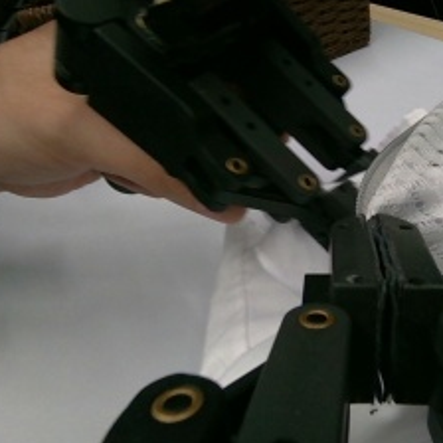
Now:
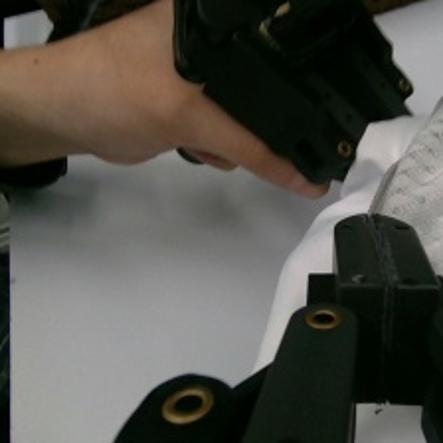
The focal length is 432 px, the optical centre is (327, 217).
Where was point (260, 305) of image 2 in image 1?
[183, 359]
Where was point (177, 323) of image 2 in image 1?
[101, 390]
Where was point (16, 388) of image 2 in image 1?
out of view
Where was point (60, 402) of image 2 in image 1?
out of view
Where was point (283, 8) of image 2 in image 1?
moved
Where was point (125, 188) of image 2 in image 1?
[47, 264]
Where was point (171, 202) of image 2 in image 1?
[94, 272]
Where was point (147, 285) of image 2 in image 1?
[70, 357]
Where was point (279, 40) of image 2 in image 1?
moved
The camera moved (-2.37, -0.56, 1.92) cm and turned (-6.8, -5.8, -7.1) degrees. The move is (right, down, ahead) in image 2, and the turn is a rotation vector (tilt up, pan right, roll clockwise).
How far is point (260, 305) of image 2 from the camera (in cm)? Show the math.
Same point in image 1: (183, 359)
Lens distortion: small
Corrected for the turn = (183, 359) rotated by (6.8, 5.8, 7.1) degrees = (221, 286)
Shift in x = 221 − 260 = -39 px
Pixels from centre = 221 − 327 = -106 px
Depth = (focal length × move right − pixels from centre × move ahead) ÷ shift = (432 × (-2.37) − (-106) × 1.92) ÷ (-39) = (-1023.84 − (-203.52)) ÷ (-39) = -820.32 ÷ (-39) = 21.0 cm
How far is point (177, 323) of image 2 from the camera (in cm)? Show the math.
Same point in image 1: (101, 390)
Lens distortion: small
Corrected for the turn = (101, 390) rotated by (6.8, 5.8, 7.1) degrees = (146, 303)
Shift in x = 146 − 177 = -31 px
Pixels from centre = 146 − 327 = -181 px
Depth = (focal length × move right − pixels from centre × move ahead) ÷ shift = (432 × (-2.37) − (-181) × 1.92) ÷ (-31) = (-1023.84 − (-347.52)) ÷ (-31) = -676.32 ÷ (-31) = 21.8 cm
